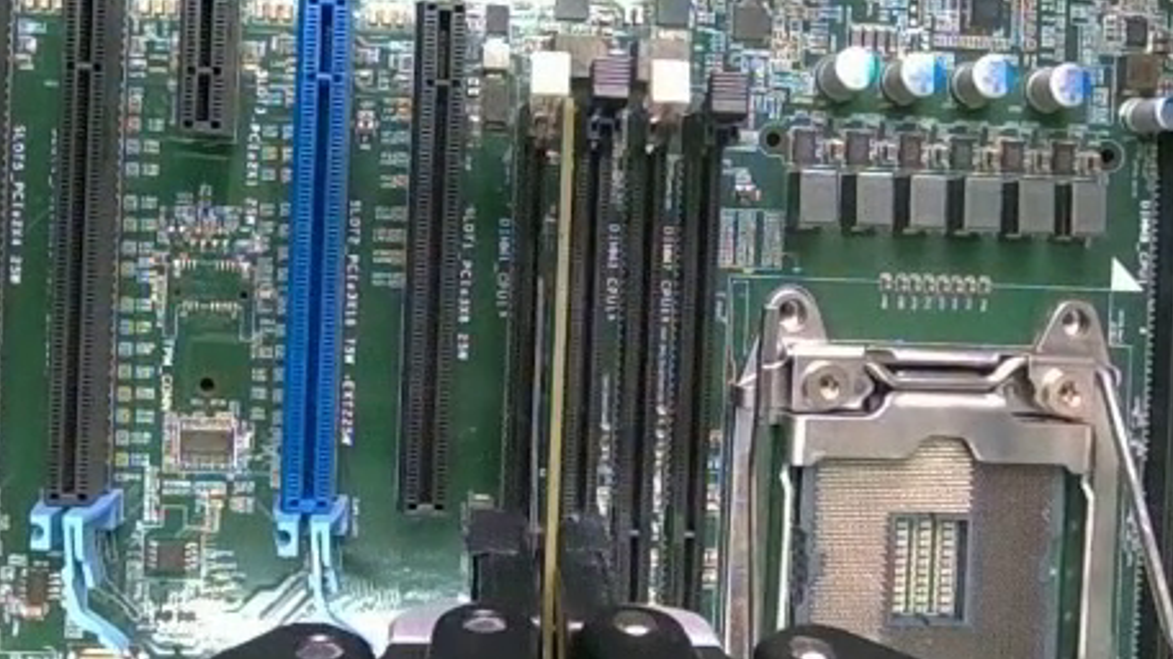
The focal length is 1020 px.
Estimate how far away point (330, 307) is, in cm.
17.9
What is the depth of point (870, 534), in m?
0.19
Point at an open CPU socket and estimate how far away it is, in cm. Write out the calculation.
Position in the image: (932, 531)
Endpoints: (729, 494), (1116, 516)
Span in pixels = √((1116 - 729)² + (516 - 494)²) = 388 px
True span ≈ 7.6 cm
Depth = focal length × true span / span in pixels = 1020 × 7.6 / 388 = 20.0 cm
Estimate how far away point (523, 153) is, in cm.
18.5
